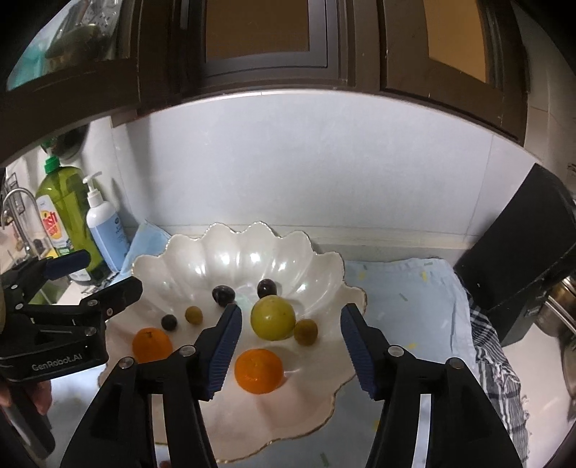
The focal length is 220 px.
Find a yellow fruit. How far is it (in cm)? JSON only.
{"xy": [273, 319], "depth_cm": 21.3}
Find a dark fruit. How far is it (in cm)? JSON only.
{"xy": [266, 286], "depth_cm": 26.8}
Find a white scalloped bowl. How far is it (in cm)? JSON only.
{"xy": [243, 421], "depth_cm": 14.3}
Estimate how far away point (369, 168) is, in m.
0.263
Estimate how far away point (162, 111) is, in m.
0.224
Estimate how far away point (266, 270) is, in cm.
29.6
